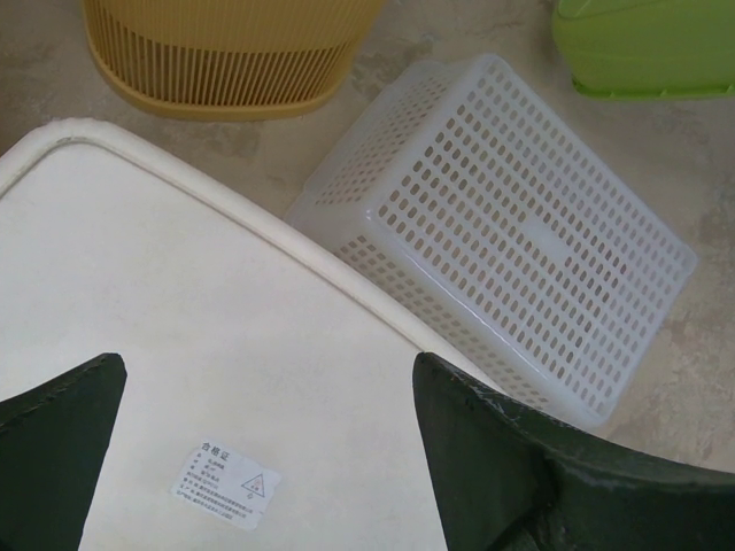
1. Is the TCP nearer the white label located at (225, 484) or the tall yellow-orange bin located at (208, 60)?
the white label
